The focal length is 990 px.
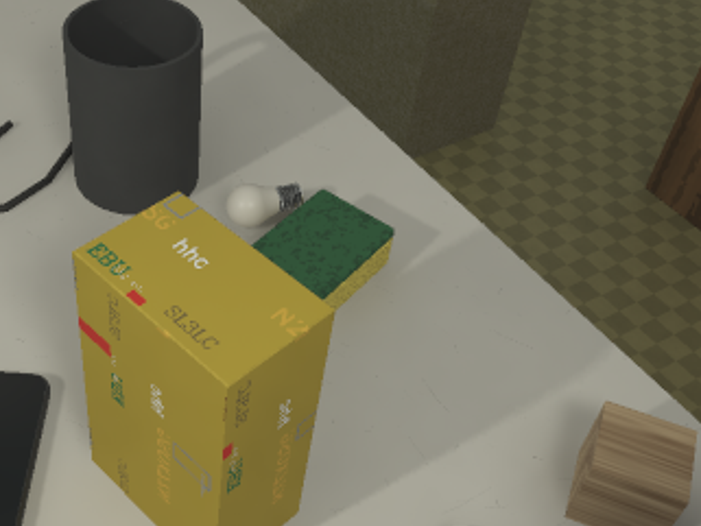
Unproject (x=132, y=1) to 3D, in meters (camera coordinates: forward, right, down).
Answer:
(0.616, -0.137, -0.165)

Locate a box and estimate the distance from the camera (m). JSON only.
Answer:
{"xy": [199, 378], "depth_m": 0.369}

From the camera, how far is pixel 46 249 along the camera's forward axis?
1.980 feet

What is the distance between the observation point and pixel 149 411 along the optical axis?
41.8 cm

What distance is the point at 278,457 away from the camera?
1.426 ft

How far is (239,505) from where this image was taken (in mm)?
431

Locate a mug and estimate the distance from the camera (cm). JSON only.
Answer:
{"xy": [134, 108], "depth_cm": 57.6}

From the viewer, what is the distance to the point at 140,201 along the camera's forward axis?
62.9 cm

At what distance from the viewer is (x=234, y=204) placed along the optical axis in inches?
24.54

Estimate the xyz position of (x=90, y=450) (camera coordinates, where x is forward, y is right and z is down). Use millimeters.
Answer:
(506, -136, 98)

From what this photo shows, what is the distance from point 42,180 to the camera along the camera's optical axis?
25.20 inches

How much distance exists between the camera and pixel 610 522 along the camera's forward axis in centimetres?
51.2
